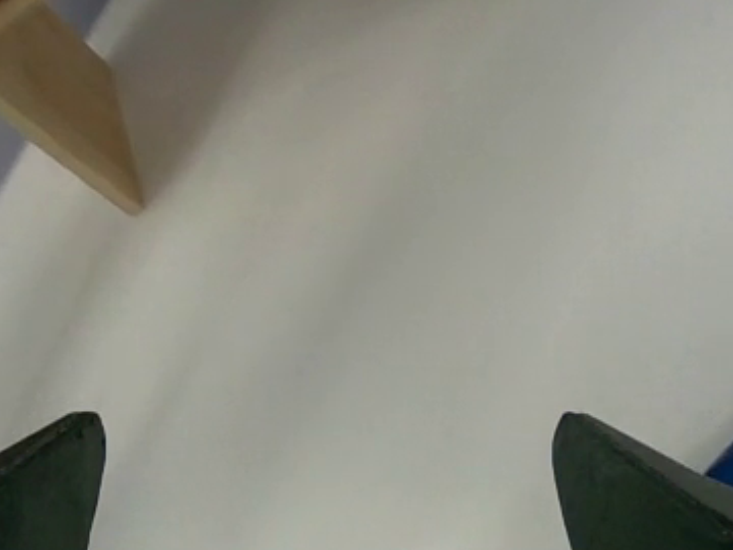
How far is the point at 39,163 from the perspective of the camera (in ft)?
2.534

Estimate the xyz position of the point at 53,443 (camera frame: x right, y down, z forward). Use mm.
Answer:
(-50, 27, 123)

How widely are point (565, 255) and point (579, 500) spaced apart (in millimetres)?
382

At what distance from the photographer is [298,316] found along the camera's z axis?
0.567m

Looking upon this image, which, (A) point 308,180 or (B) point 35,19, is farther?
(B) point 35,19

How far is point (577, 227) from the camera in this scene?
0.508 m

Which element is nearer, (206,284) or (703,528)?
(703,528)

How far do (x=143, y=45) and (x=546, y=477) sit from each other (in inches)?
22.48

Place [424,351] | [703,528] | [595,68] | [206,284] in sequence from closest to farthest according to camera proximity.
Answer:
[703,528] → [424,351] → [595,68] → [206,284]

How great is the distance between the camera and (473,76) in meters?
0.595

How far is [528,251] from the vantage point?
0.516 m

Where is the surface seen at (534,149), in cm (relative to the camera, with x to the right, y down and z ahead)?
(11.2, -8.3, 54.6)

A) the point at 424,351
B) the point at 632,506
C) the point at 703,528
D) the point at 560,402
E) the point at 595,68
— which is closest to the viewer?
the point at 703,528

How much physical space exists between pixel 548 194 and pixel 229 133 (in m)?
0.286

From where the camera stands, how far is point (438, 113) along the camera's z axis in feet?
1.944

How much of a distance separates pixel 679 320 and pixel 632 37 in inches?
8.15

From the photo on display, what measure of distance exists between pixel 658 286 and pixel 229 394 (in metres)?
0.295

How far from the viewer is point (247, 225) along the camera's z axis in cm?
62.6

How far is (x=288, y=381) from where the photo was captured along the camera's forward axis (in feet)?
1.799

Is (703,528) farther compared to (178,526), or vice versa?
(178,526)

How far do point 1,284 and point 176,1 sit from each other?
32.1cm

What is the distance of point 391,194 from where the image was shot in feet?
1.901

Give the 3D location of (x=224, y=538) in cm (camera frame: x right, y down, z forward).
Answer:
(-9.4, 17.5, 51.6)
